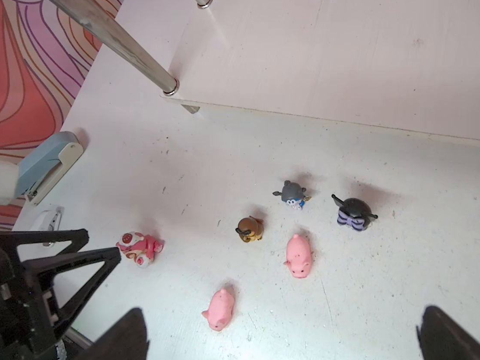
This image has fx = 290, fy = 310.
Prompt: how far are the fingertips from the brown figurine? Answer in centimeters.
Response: 29.6 cm

